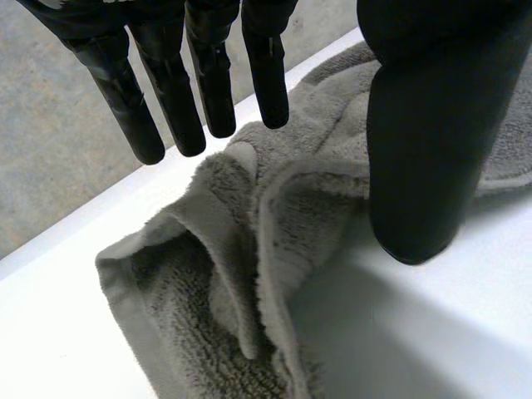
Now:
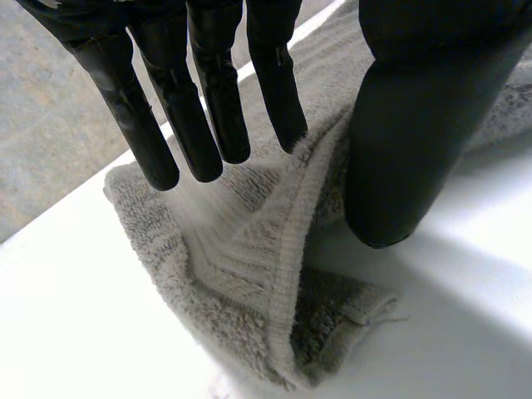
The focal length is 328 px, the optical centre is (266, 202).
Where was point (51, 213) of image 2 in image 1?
[45, 235]
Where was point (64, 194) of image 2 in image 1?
[60, 218]
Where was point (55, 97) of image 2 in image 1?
[58, 125]
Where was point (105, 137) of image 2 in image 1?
[103, 164]
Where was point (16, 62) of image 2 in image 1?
[25, 93]
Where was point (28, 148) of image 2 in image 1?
[29, 172]
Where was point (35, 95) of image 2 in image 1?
[40, 123]
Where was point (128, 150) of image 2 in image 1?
[125, 177]
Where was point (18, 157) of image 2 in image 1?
[18, 180]
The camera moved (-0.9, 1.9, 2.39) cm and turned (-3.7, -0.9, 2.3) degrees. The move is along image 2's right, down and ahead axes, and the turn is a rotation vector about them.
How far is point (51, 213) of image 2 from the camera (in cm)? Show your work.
Same point in image 1: (45, 235)
Lens distortion: small
Without the rotation = (45, 235) rotated by (3.7, 0.9, -2.3) degrees = (55, 222)
Disparity in y = 222 - 213 = 9 px, too small to triangulate
Estimated depth ≈ 54.9 cm
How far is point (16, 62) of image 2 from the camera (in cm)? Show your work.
Same point in image 1: (25, 93)
Lens distortion: small
Without the rotation = (25, 93) rotated by (3.7, 0.9, -2.3) degrees = (23, 80)
Disparity in y = 80 - 62 = 18 px
Pixels from centre = 80 - 202 = -122 px
Depth = (focal length × move down - pixels from centre × move ahead) / disparity = (328 × 1.9 - (-122) × 2.39) / 18 = (623.2 - (-291.58)) / 18 = 914.78 / 18 = 50.8 cm
